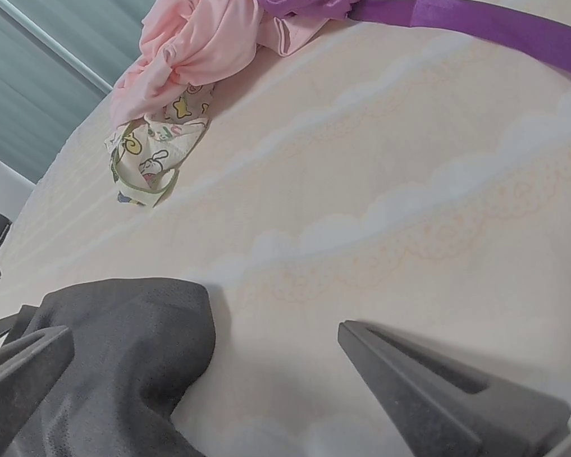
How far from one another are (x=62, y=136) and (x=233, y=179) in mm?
2326

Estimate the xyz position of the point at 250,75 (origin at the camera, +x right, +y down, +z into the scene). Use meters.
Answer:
(-0.028, -0.144, 0.253)

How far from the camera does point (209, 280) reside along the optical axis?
0.15 m

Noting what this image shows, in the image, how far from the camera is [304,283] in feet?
0.40

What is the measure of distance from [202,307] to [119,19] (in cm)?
171.5

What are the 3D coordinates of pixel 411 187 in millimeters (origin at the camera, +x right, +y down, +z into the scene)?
(50, -15, 114)

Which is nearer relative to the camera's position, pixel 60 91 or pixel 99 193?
pixel 99 193

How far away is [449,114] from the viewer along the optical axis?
11.7cm

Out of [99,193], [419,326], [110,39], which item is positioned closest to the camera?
[419,326]

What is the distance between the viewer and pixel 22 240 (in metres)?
0.61

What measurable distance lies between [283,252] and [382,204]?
1.85 inches

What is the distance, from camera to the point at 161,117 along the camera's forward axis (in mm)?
230

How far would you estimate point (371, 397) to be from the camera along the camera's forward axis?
3.43 inches

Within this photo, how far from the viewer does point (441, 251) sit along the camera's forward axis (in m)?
0.10

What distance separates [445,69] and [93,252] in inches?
12.64

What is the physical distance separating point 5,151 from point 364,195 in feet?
9.74

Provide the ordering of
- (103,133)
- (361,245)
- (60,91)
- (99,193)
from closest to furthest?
1. (361,245)
2. (99,193)
3. (103,133)
4. (60,91)

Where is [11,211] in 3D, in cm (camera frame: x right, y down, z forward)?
(-240.9, -7.4, 185.1)

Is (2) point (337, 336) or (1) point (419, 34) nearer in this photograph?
(2) point (337, 336)

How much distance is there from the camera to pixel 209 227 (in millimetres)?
173

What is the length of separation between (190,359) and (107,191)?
30.4 centimetres

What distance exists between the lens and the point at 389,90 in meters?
0.14

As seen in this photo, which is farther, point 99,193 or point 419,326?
point 99,193
